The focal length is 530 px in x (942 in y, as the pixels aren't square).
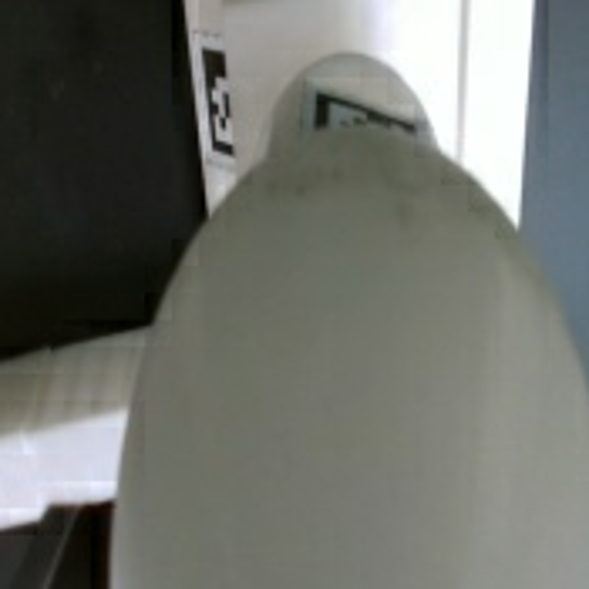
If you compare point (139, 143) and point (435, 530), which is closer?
point (435, 530)

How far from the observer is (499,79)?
16.0 centimetres

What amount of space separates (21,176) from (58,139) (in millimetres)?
15

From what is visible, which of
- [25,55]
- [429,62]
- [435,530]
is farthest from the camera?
[25,55]

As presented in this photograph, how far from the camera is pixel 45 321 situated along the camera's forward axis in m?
0.20

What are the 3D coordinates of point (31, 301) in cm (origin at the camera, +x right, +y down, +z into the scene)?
(-9.6, 0.1, 19.9)

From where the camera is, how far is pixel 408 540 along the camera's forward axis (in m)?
0.06

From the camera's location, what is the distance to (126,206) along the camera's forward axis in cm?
19.2

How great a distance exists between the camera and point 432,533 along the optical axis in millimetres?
63

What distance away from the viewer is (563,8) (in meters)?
0.19

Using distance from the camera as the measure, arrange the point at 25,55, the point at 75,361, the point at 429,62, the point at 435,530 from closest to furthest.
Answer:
the point at 435,530, the point at 429,62, the point at 25,55, the point at 75,361

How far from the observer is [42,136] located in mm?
183

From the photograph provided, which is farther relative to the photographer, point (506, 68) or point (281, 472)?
point (506, 68)

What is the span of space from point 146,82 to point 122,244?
0.118 feet

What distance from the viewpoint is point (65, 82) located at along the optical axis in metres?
0.18

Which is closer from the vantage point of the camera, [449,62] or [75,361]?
[449,62]

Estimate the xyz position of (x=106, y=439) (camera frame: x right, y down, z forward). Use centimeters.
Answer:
(-6.3, 2.7, 18.3)

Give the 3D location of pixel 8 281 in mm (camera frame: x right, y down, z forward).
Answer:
(-103, -3, 195)

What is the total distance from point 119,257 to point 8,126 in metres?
0.04

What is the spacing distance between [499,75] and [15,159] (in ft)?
0.52

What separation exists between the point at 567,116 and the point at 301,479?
0.18m

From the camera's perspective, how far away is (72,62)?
177 millimetres

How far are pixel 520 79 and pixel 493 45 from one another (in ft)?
0.04
